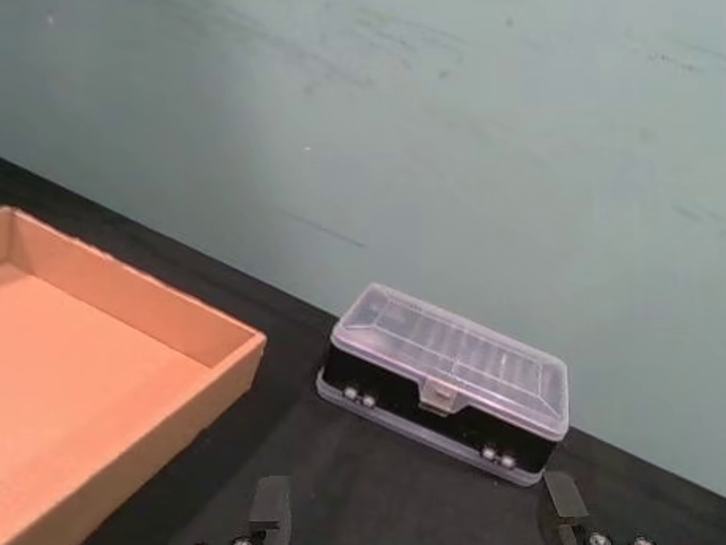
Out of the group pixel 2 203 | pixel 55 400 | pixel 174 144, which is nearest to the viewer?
pixel 55 400

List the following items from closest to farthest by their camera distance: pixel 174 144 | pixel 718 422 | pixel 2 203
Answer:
pixel 2 203
pixel 718 422
pixel 174 144

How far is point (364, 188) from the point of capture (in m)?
0.747

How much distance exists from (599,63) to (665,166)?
123 millimetres

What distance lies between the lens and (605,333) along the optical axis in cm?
69.8

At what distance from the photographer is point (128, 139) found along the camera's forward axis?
2.778 ft

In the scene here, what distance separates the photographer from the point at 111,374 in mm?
358

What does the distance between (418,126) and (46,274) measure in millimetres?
430

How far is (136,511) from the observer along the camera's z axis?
0.936ft

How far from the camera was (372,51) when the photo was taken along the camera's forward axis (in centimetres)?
69.3

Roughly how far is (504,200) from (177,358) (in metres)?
0.429

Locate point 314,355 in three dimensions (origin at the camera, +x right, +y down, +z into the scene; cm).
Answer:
(-3.5, 5.9, 44.4)

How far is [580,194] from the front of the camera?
0.662 meters

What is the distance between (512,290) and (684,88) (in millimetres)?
273

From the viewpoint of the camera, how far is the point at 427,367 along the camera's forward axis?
37.7cm

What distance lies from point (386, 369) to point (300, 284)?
453 millimetres

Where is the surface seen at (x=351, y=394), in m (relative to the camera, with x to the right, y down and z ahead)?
(-0.007, 0.076, 0.389)

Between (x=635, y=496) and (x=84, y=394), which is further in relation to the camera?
(x=635, y=496)

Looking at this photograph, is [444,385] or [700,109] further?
[700,109]

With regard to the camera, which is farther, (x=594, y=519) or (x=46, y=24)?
(x=46, y=24)

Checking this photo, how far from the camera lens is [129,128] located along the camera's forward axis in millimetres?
840

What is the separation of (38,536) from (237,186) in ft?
2.034

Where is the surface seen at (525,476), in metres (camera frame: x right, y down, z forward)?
(0.100, 0.126, 0.381)
